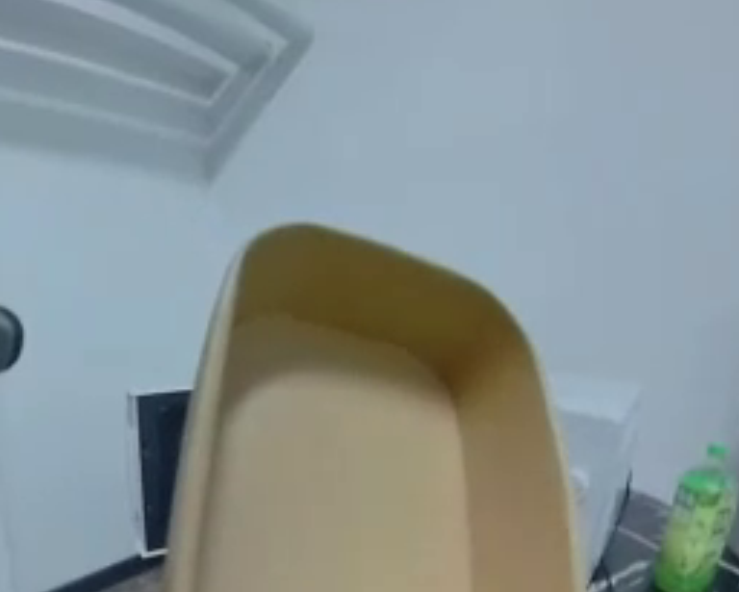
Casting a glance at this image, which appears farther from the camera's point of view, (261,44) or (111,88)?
(261,44)

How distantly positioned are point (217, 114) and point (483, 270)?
3.929ft

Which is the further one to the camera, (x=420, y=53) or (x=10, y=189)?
(x=420, y=53)

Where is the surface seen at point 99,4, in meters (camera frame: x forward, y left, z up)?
(1.122, 0.737, 0.982)

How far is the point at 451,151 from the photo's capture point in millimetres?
1323

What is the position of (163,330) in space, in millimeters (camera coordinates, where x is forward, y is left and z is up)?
(1443, 722, -109)

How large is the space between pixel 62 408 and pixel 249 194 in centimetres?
103.7

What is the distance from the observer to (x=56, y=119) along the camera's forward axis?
1.122 m

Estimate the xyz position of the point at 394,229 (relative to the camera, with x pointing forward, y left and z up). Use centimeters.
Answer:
(138.9, -7.6, 19.7)

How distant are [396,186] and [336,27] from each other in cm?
62.1

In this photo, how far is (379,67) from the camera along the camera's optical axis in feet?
4.661

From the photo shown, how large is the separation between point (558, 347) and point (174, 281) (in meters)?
1.240

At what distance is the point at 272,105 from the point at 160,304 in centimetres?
84.8

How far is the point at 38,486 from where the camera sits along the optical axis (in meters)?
0.958

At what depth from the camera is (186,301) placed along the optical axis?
60.92 inches

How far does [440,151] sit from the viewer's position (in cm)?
133.7

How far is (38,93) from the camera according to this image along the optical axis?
42.11 inches

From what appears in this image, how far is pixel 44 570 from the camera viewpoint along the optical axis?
93.0 cm

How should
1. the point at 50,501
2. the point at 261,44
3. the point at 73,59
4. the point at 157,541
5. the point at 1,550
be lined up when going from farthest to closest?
the point at 261,44 > the point at 73,59 > the point at 50,501 > the point at 1,550 > the point at 157,541

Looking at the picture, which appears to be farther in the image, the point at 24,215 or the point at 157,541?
the point at 24,215

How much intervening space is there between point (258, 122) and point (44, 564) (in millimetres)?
1767

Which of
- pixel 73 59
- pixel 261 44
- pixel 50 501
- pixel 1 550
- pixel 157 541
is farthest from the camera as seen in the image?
pixel 261 44

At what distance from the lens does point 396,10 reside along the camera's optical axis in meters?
1.396
